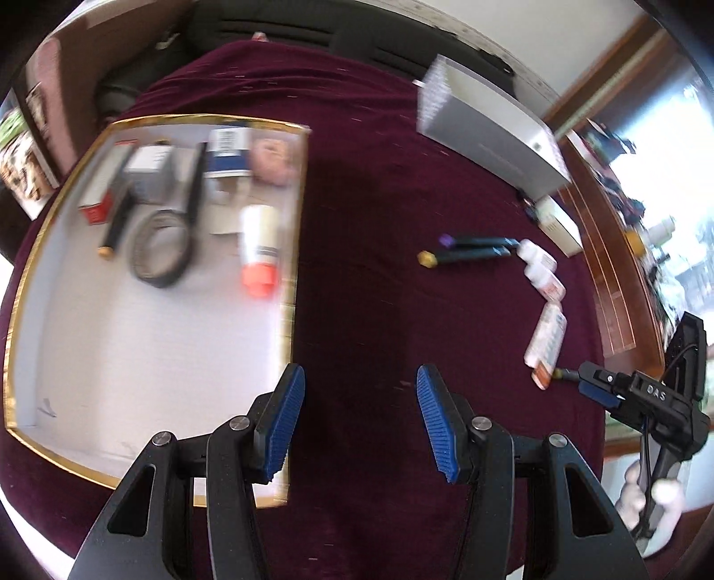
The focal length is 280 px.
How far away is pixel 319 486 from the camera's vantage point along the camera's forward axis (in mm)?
159

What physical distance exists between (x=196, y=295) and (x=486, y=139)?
43.9 cm

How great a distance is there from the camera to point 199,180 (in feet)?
0.642

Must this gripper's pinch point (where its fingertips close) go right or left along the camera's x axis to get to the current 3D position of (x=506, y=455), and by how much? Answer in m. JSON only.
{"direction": "right", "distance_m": 0.041}

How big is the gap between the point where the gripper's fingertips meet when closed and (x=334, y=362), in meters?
0.070

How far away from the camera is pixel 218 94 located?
24.3 cm

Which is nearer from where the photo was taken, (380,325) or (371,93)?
(380,325)

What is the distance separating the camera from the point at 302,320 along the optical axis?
201 millimetres

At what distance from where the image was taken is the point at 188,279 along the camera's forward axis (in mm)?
176

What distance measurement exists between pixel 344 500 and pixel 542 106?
2.005 metres

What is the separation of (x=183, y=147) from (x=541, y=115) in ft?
6.164

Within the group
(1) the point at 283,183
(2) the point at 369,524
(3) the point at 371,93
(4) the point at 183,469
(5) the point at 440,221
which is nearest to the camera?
(4) the point at 183,469

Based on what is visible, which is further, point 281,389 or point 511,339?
point 511,339

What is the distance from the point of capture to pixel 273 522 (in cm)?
13.7

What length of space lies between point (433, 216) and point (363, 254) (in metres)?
0.114

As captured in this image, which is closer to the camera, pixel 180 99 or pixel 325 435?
pixel 325 435

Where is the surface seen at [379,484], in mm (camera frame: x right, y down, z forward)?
(16, 137, 173)

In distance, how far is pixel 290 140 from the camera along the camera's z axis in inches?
8.95

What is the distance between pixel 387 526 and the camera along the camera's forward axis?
0.160 m

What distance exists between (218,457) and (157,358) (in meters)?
0.136

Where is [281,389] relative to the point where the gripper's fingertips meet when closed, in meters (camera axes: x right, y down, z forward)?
(-0.028, -0.002, -0.035)

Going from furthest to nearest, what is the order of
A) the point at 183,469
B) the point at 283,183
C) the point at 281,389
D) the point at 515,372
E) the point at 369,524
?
1. the point at 515,372
2. the point at 283,183
3. the point at 369,524
4. the point at 281,389
5. the point at 183,469

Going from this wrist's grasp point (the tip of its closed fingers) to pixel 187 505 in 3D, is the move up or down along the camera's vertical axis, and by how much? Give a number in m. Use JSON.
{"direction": "down", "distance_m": 0.023}

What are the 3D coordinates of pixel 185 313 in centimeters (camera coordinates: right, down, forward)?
(-12.3, 0.8, 16.8)

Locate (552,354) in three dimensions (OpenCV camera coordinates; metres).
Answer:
(0.240, 0.065, 0.273)

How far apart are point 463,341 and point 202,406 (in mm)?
228

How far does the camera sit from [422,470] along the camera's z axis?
0.188m
